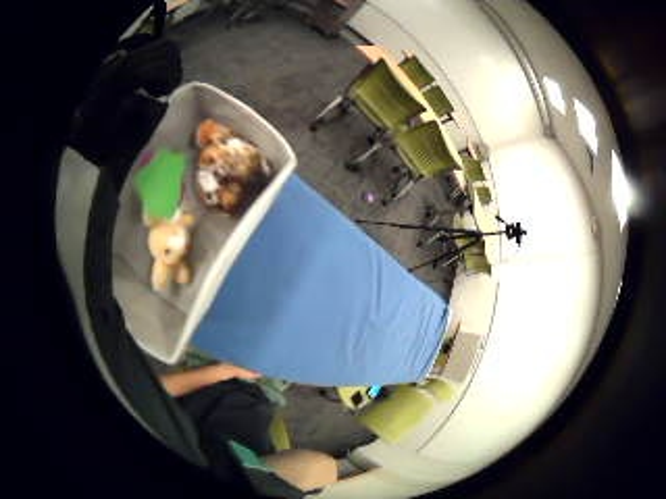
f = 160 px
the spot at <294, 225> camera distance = 34 cm
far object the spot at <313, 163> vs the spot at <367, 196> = the spot at <367, 196>
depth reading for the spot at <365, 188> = 138 cm
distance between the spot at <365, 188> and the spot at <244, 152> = 127 cm
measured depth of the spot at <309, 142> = 115 cm
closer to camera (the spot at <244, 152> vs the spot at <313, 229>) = the spot at <244, 152>
